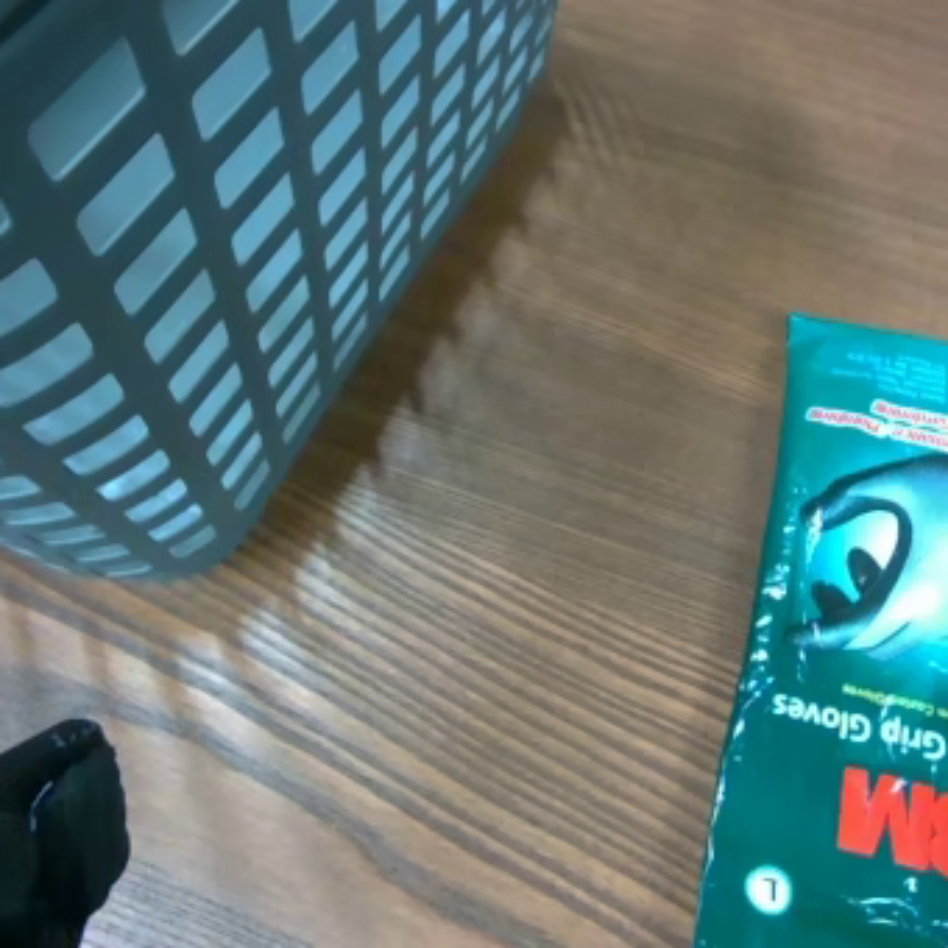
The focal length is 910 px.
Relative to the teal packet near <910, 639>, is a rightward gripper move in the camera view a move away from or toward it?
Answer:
toward
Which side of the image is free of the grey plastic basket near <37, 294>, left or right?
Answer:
right
